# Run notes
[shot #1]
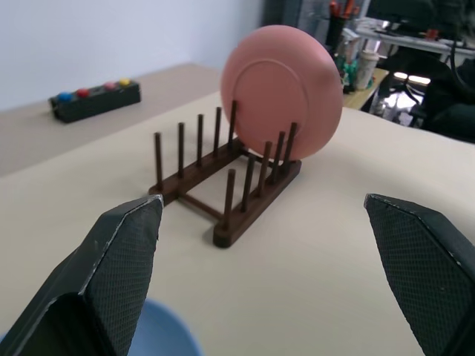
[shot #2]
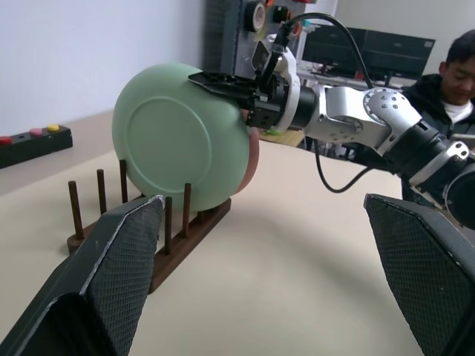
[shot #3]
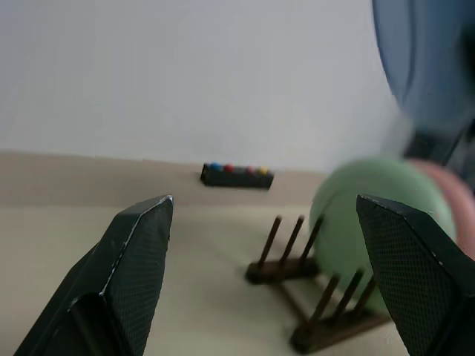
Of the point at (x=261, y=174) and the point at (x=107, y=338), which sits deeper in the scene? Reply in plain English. In terms of distance to the camera, between the point at (x=261, y=174) and the point at (x=107, y=338) the larger belongs to the point at (x=261, y=174).
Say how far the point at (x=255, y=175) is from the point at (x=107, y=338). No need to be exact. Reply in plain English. The distance of the point at (x=255, y=175) from the point at (x=107, y=338) is about 0.63 m.
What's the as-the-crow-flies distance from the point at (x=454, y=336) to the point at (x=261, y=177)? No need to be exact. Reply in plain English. Measured point to point, the point at (x=454, y=336) and the point at (x=261, y=177) are 0.64 m apart.
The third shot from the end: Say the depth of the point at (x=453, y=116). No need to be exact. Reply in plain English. Measured from the camera, the point at (x=453, y=116) is 0.91 m away.
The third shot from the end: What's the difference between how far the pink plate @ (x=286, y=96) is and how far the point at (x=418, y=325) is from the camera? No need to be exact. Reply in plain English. The pink plate @ (x=286, y=96) is farther from the camera than the point at (x=418, y=325) by 0.31 m.
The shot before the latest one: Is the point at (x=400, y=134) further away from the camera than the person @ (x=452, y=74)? no
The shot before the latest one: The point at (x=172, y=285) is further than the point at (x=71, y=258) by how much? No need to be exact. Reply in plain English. The depth of the point at (x=172, y=285) exceeds that of the point at (x=71, y=258) by 0.26 m.
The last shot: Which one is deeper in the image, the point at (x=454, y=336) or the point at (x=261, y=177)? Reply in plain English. Comparing the point at (x=454, y=336) and the point at (x=261, y=177), the more distant object is the point at (x=261, y=177).
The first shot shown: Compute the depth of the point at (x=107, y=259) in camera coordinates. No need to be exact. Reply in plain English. Along the camera's viewing axis, the point at (x=107, y=259) is 0.06 m out.
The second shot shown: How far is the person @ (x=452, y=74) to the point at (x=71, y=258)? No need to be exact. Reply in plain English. The direct distance between the person @ (x=452, y=74) and the point at (x=71, y=258) works out to 1.24 m.
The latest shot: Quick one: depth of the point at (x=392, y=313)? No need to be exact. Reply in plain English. The distance between the camera and the point at (x=392, y=313) comes out to 0.08 m.
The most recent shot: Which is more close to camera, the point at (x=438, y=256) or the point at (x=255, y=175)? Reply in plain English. Measured from the camera, the closer of the point at (x=438, y=256) and the point at (x=255, y=175) is the point at (x=438, y=256).
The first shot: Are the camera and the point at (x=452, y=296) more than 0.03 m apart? yes
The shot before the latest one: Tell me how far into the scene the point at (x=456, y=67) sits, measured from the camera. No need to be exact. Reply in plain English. The picture puts the point at (x=456, y=67) at a depth of 0.96 m.
